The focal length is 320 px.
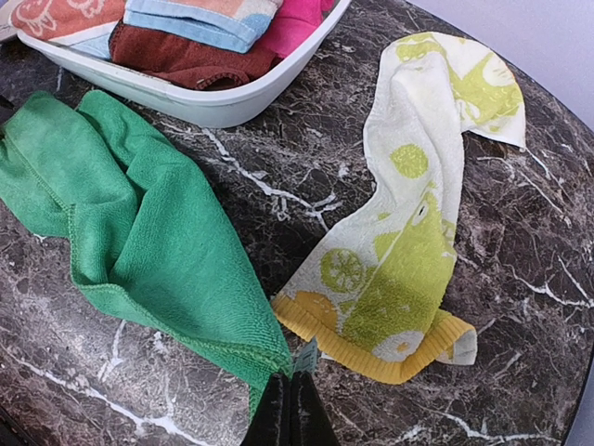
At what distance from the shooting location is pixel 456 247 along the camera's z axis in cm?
27.0

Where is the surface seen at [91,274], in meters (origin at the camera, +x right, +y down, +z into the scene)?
(-0.140, 0.036, 0.195)

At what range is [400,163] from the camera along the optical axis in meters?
0.264

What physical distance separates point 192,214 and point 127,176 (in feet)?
0.233

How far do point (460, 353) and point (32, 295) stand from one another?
1.259ft

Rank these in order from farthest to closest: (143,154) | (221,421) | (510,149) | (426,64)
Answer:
(510,149) → (426,64) → (143,154) → (221,421)

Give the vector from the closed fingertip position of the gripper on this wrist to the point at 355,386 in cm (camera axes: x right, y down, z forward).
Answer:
(5.3, 8.0, 13.7)

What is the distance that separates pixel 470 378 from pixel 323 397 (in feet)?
0.457

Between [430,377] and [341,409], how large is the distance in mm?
83

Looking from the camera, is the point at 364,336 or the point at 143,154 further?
the point at 143,154

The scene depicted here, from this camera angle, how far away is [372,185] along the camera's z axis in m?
0.282

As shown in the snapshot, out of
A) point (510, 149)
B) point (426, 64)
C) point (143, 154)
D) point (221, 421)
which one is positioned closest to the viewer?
point (221, 421)

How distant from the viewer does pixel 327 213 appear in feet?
0.886

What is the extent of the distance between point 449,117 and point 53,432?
479 mm

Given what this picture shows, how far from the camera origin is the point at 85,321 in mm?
227

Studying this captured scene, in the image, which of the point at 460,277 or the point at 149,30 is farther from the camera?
the point at 460,277

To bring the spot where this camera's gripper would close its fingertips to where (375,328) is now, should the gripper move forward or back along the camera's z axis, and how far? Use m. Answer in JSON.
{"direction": "forward", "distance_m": 0.125}

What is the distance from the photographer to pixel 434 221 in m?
0.216

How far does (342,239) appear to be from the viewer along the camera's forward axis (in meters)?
0.255

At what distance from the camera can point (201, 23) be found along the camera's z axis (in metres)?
0.223

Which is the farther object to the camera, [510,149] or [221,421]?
[510,149]

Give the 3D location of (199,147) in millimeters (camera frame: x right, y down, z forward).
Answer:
(-82, -70, 279)

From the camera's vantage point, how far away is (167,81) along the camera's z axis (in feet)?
0.676

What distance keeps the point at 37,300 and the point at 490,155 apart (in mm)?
491

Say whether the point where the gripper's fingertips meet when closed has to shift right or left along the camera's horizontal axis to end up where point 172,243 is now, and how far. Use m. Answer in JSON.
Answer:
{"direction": "left", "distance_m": 0.085}

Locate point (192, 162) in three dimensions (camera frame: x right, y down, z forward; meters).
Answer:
(-0.079, -0.051, 0.252)

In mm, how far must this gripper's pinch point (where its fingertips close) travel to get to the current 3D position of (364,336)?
142
